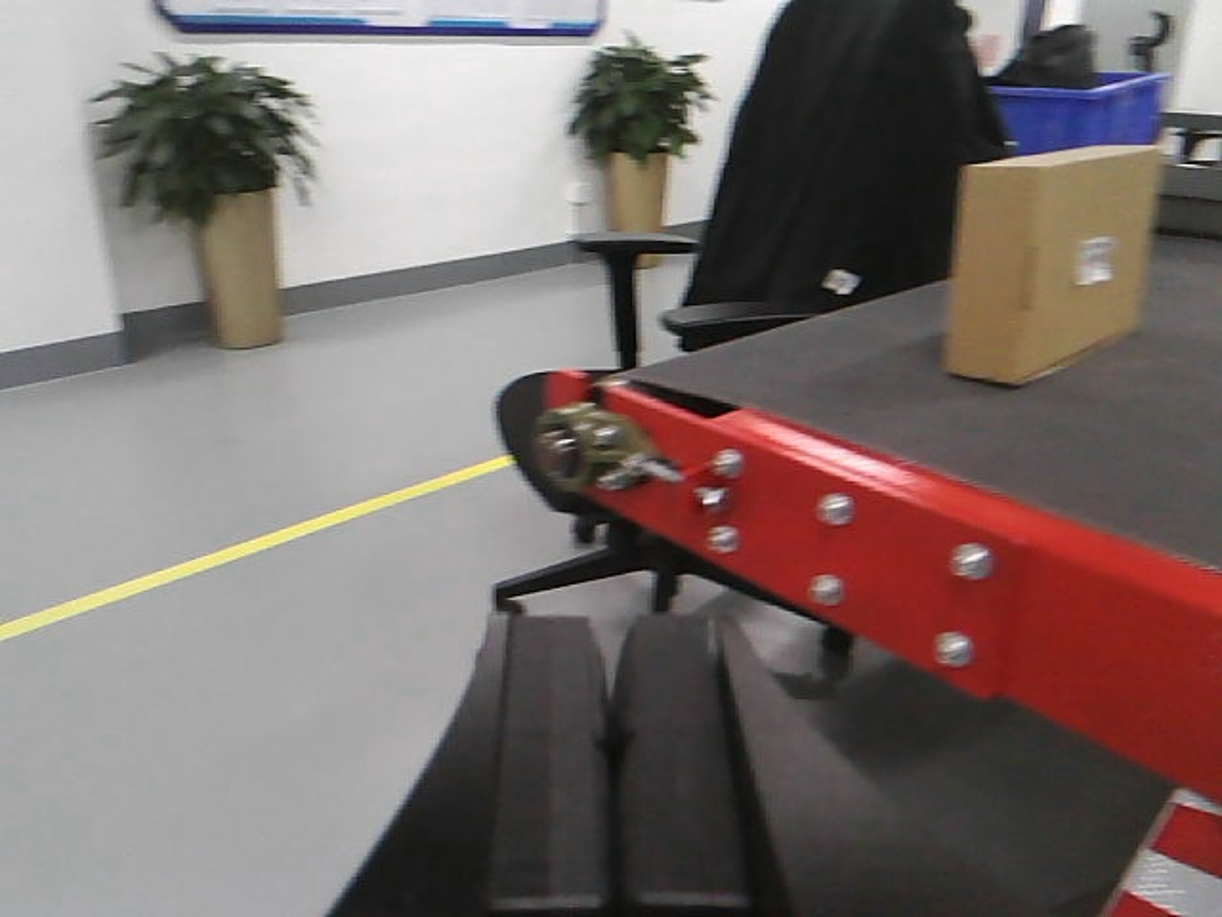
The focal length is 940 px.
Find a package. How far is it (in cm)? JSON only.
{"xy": [1053, 256], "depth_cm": 72.2}
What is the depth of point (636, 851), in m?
0.08
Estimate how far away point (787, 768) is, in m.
0.09
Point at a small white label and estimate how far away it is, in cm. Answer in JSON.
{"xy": [1096, 260], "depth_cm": 76.1}
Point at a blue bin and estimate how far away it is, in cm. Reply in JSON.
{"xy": [1079, 106], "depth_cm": 218.4}
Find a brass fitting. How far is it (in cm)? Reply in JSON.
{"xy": [583, 444], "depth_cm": 72.0}
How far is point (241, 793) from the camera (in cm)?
141.0
